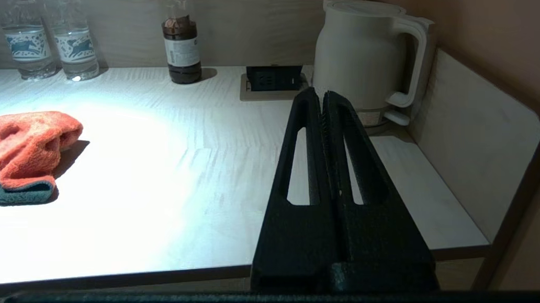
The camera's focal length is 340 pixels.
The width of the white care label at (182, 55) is 0.061 meters.
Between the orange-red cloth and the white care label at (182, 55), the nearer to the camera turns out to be the orange-red cloth.
